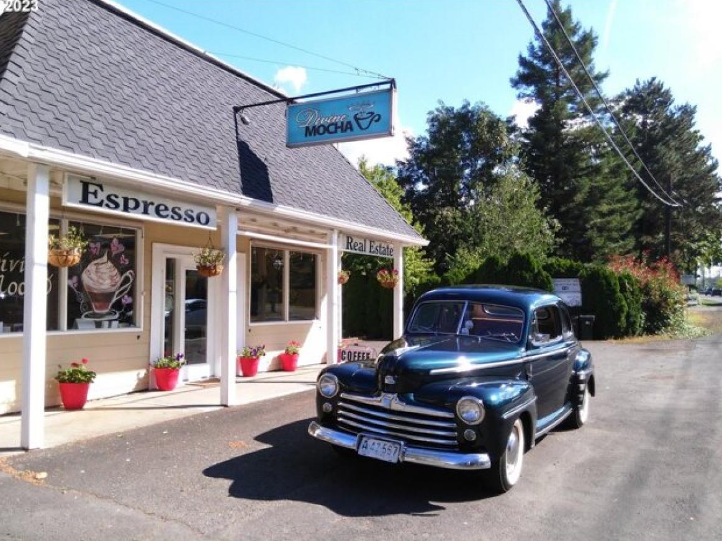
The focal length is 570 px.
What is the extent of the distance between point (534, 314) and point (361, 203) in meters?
6.68

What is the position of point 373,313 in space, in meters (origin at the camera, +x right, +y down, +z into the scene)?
(0.47, 1.62, 21.59)

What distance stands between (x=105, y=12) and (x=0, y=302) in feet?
15.7

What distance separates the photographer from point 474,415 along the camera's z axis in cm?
446

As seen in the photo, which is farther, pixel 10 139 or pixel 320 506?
pixel 10 139

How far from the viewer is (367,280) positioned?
21860 millimetres

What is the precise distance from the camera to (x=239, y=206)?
8.10 m

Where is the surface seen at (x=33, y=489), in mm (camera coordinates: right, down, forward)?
(-2644, 1770, 4610)

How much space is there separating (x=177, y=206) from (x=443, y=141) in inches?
1094

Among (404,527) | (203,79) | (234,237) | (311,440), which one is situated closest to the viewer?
(404,527)

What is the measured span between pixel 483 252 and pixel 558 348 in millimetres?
20383

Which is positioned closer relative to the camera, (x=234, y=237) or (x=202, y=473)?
(x=202, y=473)

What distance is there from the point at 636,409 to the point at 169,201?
23.3 ft

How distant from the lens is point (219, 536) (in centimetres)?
383

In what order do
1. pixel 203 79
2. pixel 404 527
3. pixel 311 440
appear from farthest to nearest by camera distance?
pixel 203 79
pixel 311 440
pixel 404 527

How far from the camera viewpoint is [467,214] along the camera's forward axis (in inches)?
1201

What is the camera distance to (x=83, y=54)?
25.0 ft

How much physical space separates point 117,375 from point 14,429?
215 cm

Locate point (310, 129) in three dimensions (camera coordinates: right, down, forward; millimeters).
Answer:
(-827, -2292, 9316)

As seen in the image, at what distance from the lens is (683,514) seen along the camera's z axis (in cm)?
439

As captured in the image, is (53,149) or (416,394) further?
(53,149)

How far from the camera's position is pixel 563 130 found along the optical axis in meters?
34.1

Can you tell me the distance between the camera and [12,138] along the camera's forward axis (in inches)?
212
